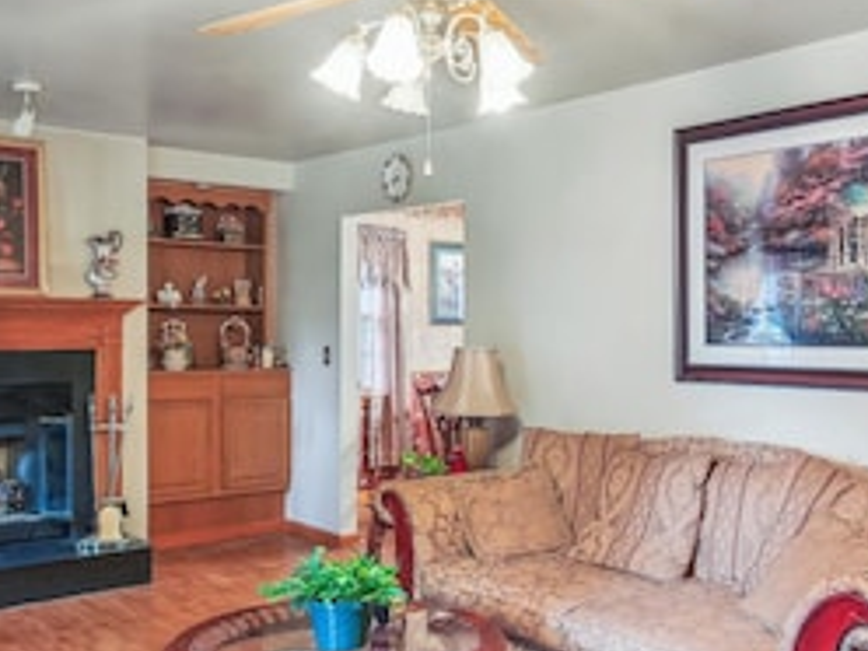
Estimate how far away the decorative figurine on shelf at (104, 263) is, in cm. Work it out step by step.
Opposite edges: (107, 229), (102, 298)
Physical size ≈ 36.7 cm
Size in pixels = √((107 − 102)² + (298 − 229)²) = 69 px
Focal length ≈ 1010 px
Distance = focal length × physical size ÷ size in pixels = 1010 × 36.7 ÷ 69 = 537.2 cm
